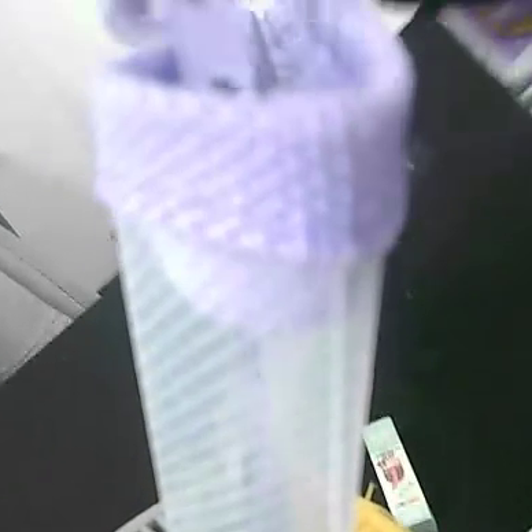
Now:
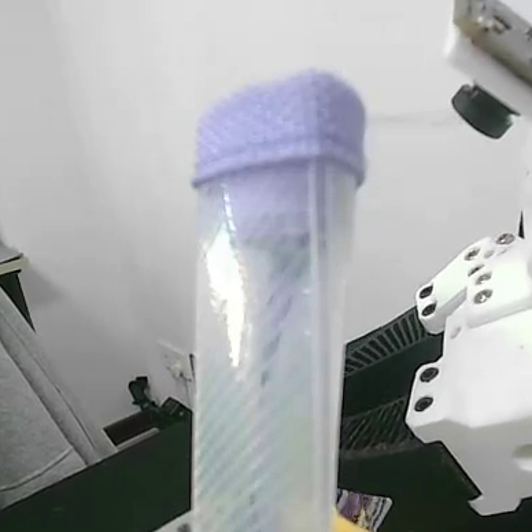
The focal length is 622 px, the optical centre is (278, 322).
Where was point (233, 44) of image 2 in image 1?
out of view
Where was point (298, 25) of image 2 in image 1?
out of view
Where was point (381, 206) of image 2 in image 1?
out of view
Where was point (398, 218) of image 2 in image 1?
out of view
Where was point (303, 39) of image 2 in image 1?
out of view
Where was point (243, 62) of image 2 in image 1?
out of view
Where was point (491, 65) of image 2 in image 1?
out of view
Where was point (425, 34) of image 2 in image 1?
out of view
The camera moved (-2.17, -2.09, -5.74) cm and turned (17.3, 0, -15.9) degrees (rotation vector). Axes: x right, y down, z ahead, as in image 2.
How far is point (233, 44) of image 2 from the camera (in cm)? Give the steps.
In image 1: out of view, so can't triangulate
Depth ~ 115.1 cm
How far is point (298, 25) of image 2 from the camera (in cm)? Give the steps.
In image 1: out of view, so can't triangulate
Depth ~ 101.1 cm
